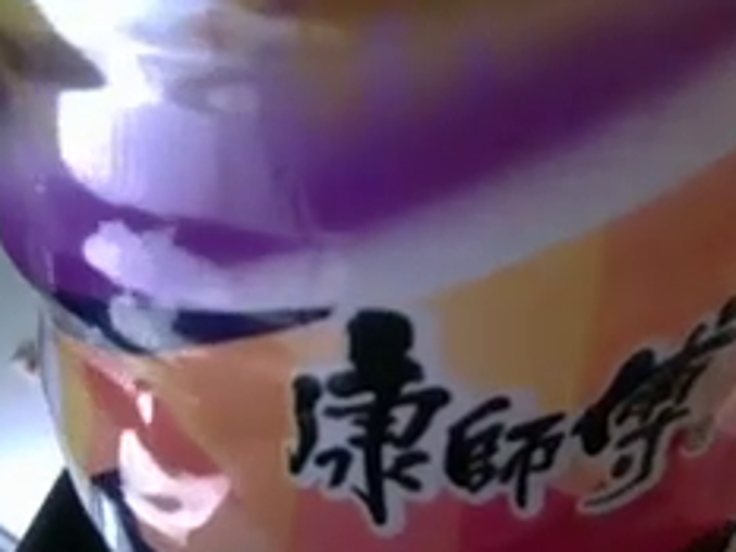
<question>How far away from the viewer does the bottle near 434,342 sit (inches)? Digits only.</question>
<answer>2</answer>
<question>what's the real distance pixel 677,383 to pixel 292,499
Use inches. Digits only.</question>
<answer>1</answer>
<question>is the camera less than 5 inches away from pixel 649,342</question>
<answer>Yes</answer>
